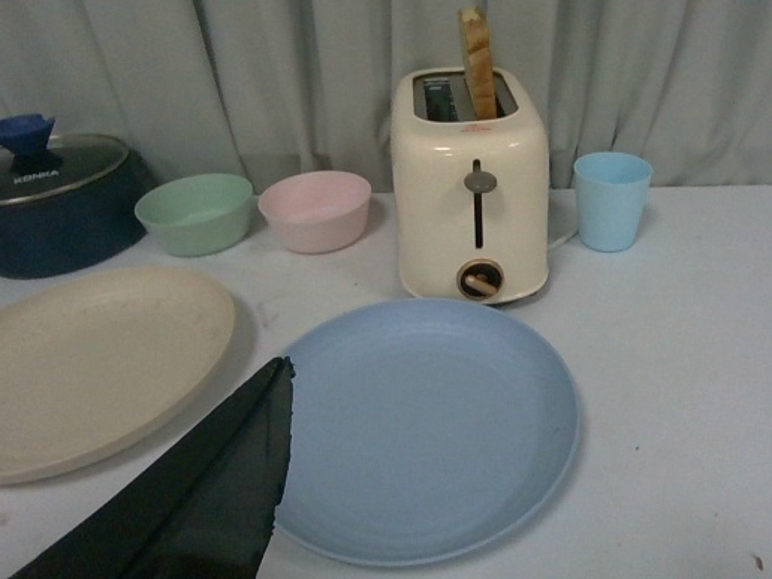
blue plate position in the image	(419, 422)
